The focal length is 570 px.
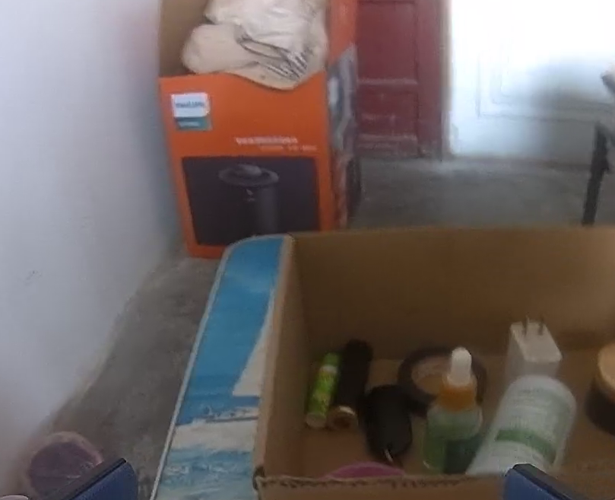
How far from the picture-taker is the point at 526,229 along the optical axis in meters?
0.37

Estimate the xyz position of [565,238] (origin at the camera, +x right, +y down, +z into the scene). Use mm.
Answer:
(178, -12, 369)

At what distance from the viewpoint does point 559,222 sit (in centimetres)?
155.7

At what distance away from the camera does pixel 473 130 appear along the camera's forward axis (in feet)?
6.44

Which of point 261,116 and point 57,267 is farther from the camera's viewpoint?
point 261,116

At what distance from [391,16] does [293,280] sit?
168.7cm

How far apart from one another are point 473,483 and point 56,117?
1044 millimetres

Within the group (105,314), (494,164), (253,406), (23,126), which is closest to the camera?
(253,406)

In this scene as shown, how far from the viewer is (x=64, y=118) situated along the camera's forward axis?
103.8 centimetres

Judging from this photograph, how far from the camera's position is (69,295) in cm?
106.7

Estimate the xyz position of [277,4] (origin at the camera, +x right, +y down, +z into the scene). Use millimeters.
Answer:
(-77, -618, 1336)

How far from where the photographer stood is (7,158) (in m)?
0.87

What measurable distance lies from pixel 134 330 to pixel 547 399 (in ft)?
3.60

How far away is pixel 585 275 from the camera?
38.0 cm

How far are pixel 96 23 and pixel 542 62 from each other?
142.7 cm

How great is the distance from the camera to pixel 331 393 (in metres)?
0.38

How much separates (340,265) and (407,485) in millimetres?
204

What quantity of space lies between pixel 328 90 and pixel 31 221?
689mm

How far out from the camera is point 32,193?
37.29 inches

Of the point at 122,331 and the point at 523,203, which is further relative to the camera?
the point at 523,203

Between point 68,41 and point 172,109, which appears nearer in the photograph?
point 68,41

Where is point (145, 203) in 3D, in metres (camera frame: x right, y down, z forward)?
(-0.407, -0.124, 1.400)

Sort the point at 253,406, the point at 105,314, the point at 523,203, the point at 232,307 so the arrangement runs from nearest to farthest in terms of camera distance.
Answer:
the point at 253,406, the point at 232,307, the point at 105,314, the point at 523,203
